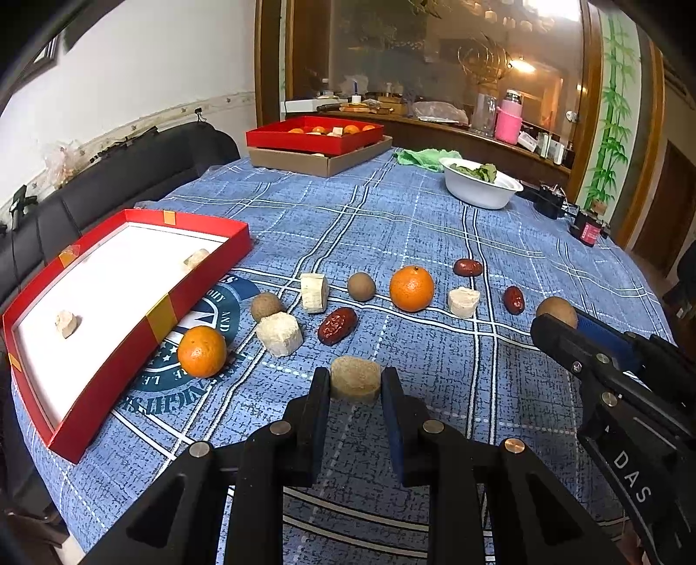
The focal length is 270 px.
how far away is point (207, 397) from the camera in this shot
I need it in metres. Roughly 0.143 m.
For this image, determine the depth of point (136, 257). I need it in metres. Approximately 0.236 m.
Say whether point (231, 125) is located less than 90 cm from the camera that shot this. no
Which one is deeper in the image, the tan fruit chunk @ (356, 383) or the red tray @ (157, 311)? The red tray, it's more distant.
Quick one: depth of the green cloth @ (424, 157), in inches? It's about 20.1 in away.
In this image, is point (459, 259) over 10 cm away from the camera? yes
